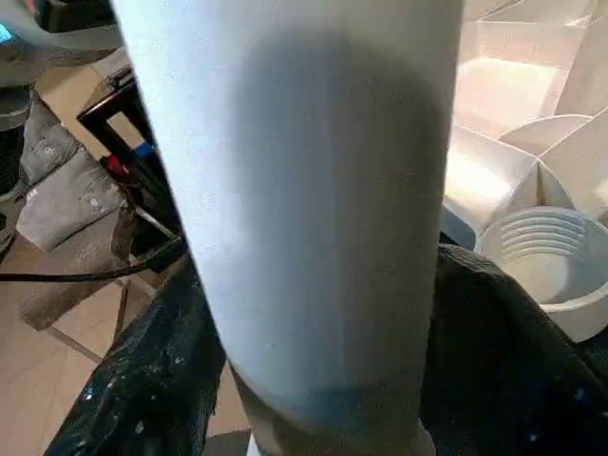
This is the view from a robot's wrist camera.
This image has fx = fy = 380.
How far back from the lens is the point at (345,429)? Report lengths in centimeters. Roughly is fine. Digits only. 7
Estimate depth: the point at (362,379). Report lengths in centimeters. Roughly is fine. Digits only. 7
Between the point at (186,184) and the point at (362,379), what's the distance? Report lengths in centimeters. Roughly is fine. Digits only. 5
